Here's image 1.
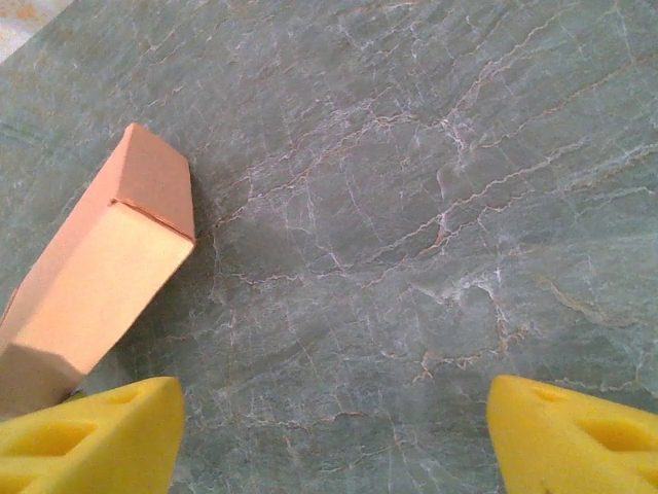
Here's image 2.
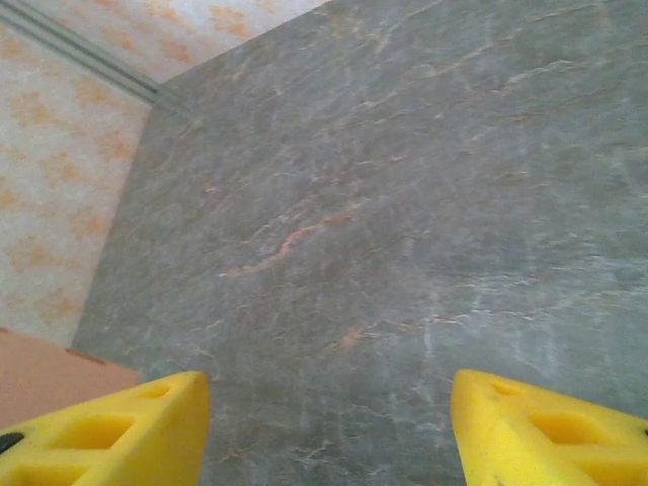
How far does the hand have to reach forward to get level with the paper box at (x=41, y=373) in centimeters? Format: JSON {"result_cm": 6.2}
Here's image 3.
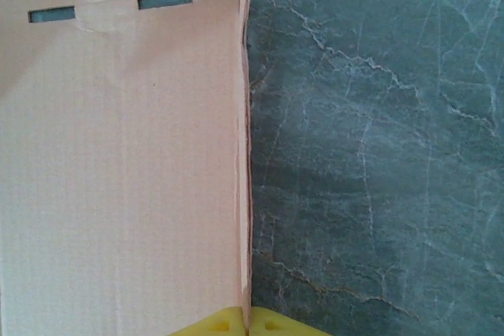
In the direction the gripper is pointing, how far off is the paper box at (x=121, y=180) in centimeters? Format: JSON {"result_cm": 4.4}
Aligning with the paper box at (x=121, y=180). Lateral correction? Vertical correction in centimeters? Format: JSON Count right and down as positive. {"right_cm": -4.6, "down_cm": -2.3}
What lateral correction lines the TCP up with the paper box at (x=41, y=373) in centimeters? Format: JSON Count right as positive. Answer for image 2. {"right_cm": -12.7}
